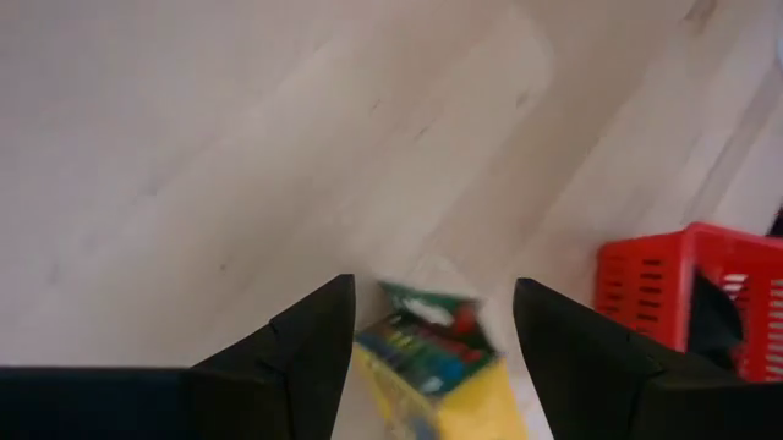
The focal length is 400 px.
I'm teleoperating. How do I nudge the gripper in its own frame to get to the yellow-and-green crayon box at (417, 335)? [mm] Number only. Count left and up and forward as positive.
(1, -37, 34)
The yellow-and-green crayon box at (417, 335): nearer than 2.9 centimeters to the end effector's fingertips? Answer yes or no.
no
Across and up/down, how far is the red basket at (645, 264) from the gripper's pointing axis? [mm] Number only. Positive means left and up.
(-128, -39)
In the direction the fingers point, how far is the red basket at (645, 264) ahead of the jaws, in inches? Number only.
4.0
